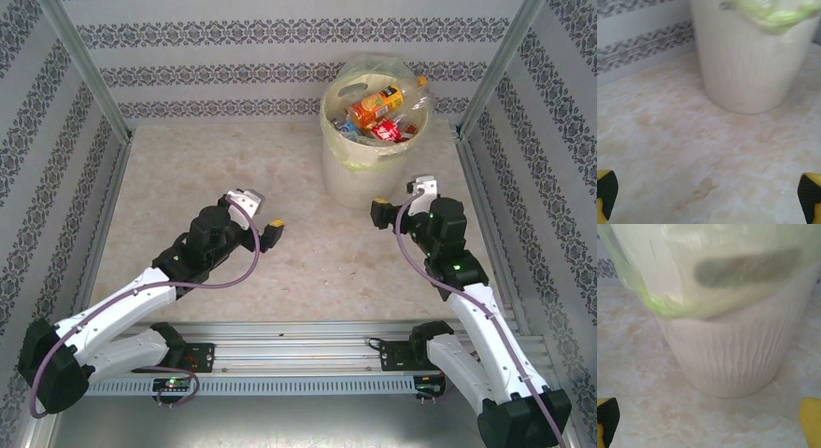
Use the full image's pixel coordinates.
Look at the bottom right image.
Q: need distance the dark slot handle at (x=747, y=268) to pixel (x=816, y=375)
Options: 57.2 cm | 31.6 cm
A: 31.6 cm
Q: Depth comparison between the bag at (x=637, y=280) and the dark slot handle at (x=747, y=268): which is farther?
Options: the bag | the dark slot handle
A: the bag
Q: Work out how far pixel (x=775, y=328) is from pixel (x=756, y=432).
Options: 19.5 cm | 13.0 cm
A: 19.5 cm
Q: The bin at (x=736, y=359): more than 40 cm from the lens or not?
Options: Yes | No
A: No
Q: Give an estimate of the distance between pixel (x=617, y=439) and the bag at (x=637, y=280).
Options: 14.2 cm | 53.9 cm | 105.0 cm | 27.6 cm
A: 27.6 cm
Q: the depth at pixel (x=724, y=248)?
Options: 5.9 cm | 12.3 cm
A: 12.3 cm
